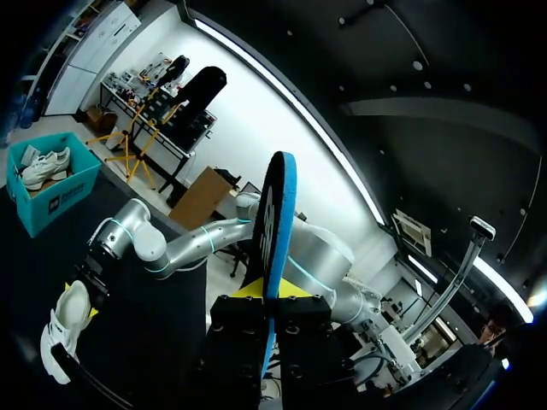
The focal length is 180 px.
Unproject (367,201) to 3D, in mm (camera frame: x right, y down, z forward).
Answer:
(2268, -197, 3838)

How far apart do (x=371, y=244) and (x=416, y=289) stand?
307.3 centimetres

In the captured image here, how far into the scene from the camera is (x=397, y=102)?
1383 mm

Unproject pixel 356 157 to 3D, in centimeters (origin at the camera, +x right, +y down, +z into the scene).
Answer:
(165.1, -100.9, 313.4)

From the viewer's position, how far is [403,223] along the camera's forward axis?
9.938ft

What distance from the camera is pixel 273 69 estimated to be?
224.4 cm

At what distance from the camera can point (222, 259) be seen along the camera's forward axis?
2.535 metres

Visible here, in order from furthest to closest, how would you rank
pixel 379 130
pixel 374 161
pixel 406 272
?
pixel 406 272
pixel 374 161
pixel 379 130

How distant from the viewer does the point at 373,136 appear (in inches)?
117.44

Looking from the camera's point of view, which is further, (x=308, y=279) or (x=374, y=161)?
(x=374, y=161)

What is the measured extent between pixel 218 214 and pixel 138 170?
1.771m

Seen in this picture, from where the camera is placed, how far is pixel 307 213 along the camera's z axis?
12.307 feet

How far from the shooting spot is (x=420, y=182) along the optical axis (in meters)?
2.567

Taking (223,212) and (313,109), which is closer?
(313,109)

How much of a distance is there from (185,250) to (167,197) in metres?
2.455

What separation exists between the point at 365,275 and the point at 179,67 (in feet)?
20.869

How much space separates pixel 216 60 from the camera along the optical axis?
2.225 metres

